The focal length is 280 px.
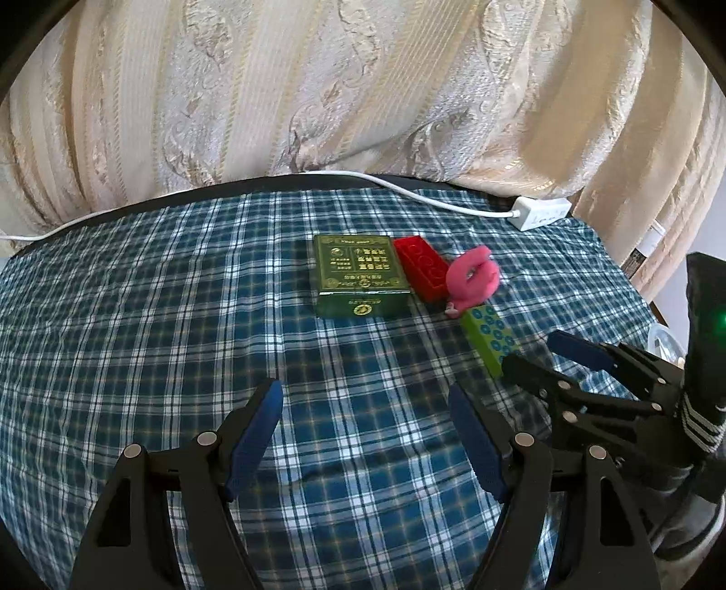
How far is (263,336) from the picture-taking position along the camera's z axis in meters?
0.189

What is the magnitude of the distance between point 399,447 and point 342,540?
67 mm

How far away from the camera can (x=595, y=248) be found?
383mm

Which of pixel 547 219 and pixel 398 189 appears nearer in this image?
pixel 398 189

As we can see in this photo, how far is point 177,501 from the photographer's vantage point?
0.349 feet

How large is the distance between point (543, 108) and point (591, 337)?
1.174 feet

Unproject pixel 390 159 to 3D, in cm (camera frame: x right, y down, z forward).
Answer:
(3.6, -20.3, 34.6)

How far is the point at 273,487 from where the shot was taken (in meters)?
0.127

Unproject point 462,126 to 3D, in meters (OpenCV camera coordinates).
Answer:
(0.116, -0.213, 0.265)

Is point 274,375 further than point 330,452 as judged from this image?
Yes

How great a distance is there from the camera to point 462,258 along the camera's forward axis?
0.705 ft

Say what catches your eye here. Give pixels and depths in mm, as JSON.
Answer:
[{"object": "red brick", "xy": [420, 268], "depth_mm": 235}, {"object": "white power strip", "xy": [540, 213], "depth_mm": 341}, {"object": "bent pink foam tube", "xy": [474, 275], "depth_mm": 223}, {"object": "dark green box", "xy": [356, 275], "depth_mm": 199}, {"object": "blue plaid cloth", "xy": [182, 318], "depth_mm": 188}]

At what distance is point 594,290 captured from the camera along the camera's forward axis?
0.294m

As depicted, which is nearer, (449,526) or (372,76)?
(449,526)

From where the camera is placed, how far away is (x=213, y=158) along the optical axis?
0.291m

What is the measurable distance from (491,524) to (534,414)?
91mm

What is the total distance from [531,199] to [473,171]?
0.315ft

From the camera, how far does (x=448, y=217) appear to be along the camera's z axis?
33.3 cm
